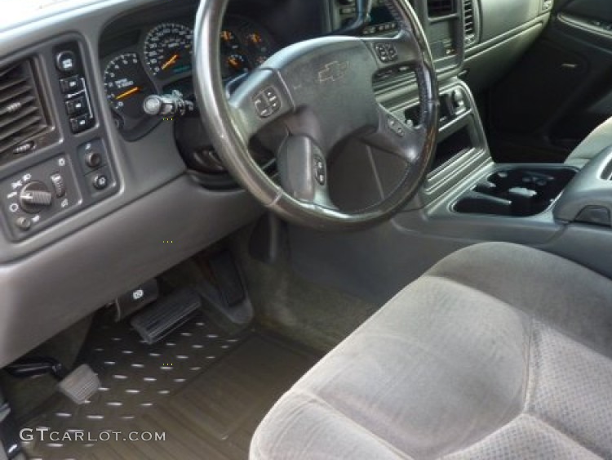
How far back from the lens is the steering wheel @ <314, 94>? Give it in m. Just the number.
1.51
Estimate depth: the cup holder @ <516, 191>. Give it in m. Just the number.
1.91
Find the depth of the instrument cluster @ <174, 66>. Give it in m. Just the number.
1.65
